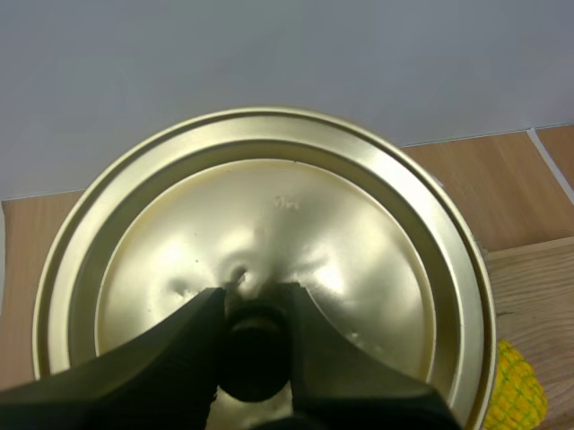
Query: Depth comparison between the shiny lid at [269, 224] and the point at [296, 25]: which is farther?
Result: The point at [296, 25]
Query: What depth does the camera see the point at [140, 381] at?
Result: 6.4 cm
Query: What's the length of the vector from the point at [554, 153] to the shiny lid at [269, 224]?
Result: 46.8 cm
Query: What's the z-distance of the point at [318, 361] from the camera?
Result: 7.0 cm
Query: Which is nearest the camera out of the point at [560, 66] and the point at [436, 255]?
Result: The point at [436, 255]
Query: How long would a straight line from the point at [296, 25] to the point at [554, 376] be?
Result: 37.1 cm
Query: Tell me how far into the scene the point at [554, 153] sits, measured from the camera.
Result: 44.3 cm
